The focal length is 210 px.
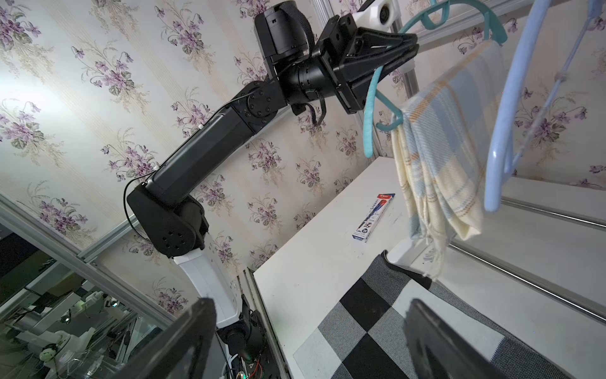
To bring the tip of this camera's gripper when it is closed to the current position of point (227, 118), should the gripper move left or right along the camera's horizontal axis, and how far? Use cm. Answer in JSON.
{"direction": "left", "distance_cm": 11.6}

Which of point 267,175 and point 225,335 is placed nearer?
point 225,335

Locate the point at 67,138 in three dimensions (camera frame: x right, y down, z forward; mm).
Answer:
(-608, -118, 541)

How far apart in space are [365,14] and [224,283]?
49.5cm

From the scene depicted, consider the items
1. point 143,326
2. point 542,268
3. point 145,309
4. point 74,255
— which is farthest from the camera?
point 143,326

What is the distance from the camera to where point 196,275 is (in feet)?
1.290

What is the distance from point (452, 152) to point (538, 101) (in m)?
0.425

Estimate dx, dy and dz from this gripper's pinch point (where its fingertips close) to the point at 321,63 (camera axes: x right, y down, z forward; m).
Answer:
(0.020, -0.198, 0.175)

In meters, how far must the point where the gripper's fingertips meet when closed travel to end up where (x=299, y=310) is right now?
0.538

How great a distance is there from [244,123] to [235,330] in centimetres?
41.5

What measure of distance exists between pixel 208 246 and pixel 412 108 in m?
0.397

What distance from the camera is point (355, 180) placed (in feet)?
2.949

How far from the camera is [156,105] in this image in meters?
0.608

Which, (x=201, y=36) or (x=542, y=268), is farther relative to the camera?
(x=201, y=36)

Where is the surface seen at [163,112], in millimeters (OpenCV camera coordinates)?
(-414, -206, 621)

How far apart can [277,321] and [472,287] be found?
1.511ft

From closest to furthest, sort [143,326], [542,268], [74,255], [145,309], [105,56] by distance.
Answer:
[542,268] → [105,56] → [74,255] → [145,309] → [143,326]

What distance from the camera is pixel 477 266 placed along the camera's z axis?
0.436m

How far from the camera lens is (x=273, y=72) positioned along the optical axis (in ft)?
1.037

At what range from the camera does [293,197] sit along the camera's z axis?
861mm

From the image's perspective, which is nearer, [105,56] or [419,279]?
[419,279]

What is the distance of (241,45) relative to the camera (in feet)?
2.189

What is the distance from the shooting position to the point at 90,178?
0.579m

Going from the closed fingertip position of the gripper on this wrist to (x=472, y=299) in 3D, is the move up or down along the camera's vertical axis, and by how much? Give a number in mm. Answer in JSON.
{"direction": "down", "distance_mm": 145}

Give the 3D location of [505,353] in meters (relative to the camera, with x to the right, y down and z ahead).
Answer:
(0.307, 0.237, 0.325)

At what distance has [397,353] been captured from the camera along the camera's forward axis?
39.3 cm

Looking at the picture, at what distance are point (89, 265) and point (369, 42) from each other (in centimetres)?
84.8
